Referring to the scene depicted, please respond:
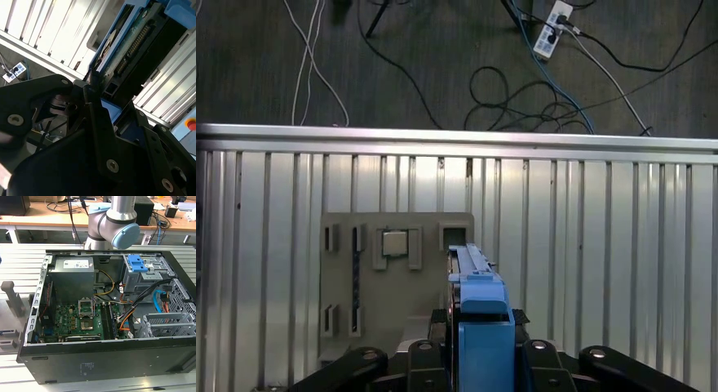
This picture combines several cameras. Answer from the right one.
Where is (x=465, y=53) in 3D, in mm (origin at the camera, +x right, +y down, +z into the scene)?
(39, -587, 1297)

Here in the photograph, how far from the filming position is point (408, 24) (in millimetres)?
1288

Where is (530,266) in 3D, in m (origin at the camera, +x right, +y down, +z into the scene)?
(0.106, 0.093, 0.455)

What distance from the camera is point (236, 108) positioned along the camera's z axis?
1269mm

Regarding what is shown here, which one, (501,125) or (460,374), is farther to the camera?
(501,125)

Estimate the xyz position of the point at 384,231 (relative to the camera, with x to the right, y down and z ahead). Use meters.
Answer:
(-0.093, 0.042, 0.431)

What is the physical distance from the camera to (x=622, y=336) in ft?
1.500

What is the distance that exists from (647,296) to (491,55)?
1116mm

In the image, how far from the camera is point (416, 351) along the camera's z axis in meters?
0.108

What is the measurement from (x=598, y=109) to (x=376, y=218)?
1.192 m

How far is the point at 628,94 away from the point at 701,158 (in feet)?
3.296

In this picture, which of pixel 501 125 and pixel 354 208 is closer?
pixel 354 208

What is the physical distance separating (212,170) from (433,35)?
1.079 metres

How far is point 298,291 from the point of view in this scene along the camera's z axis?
1.454 feet

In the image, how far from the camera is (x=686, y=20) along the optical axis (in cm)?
134.9

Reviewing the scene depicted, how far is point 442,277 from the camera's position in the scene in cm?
44.1

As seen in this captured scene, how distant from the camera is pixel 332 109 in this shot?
128.0 cm

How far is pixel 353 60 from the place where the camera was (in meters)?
1.283

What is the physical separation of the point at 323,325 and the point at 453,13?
127.7 centimetres

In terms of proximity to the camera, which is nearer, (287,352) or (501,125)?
(287,352)

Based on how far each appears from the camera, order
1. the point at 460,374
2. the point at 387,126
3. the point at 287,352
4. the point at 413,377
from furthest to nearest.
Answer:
the point at 387,126 > the point at 287,352 > the point at 460,374 > the point at 413,377

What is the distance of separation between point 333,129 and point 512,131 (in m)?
0.965

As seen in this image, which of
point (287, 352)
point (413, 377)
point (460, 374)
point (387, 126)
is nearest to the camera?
point (413, 377)
